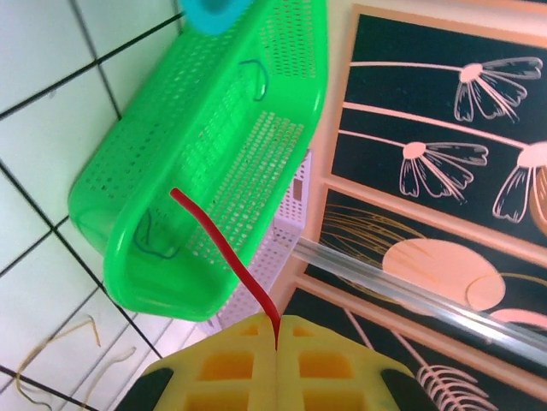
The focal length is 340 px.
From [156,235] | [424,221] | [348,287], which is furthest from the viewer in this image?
[348,287]

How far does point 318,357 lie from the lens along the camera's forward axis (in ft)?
0.23

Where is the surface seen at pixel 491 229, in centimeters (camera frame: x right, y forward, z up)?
(39.8, 60.6, -4.1)

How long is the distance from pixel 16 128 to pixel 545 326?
0.94 meters

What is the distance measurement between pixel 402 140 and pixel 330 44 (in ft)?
0.64

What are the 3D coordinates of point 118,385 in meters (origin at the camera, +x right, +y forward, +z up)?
(-0.212, 0.463, -0.246)

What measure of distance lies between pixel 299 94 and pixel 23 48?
14.12 inches

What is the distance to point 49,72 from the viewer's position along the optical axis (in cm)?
23.3

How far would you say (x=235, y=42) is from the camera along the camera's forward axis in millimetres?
263

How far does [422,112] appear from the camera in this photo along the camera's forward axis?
519mm

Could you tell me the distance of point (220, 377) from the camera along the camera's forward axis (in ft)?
0.24

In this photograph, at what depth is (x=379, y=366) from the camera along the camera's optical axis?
0.07 metres

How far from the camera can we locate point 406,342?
2.503ft

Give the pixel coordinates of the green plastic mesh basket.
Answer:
(214, 128)

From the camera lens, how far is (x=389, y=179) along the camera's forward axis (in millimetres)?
638

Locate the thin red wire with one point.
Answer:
[225, 241]

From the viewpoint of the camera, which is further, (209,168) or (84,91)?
(209,168)

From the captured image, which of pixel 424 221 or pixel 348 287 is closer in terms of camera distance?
pixel 424 221

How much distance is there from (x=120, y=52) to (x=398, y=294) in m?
0.78
